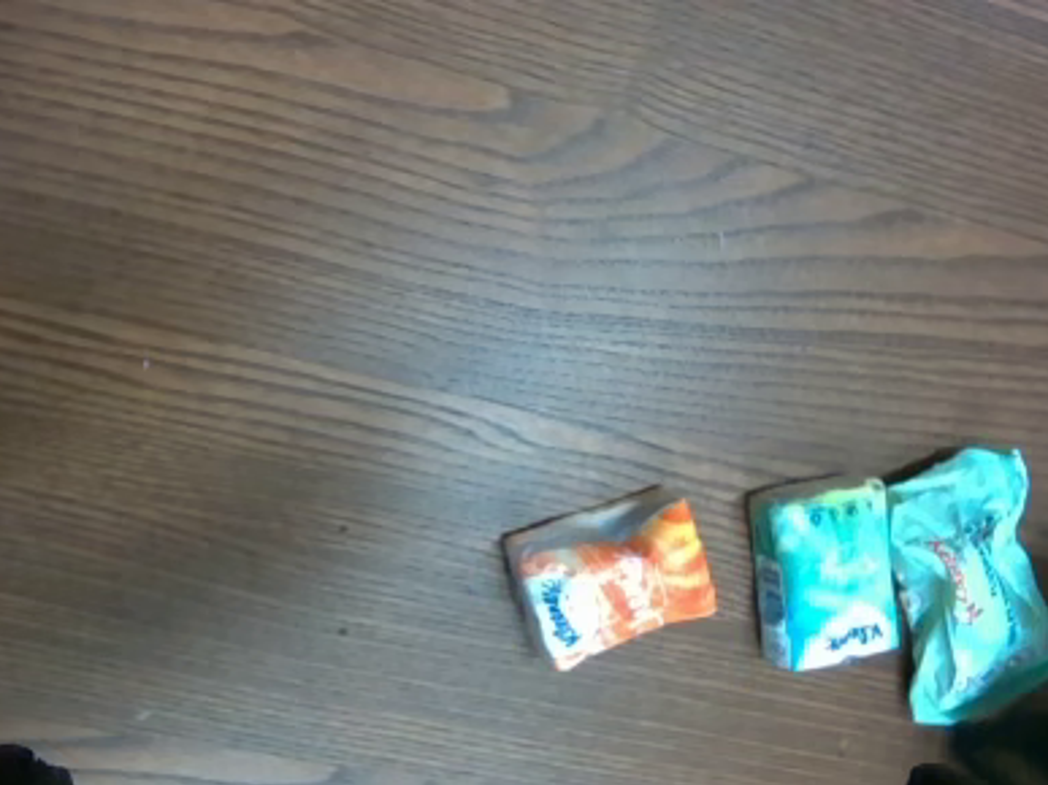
Can I get the width of the small orange packet? (Unit: cm) Roughly is fine. Approx. 7 cm
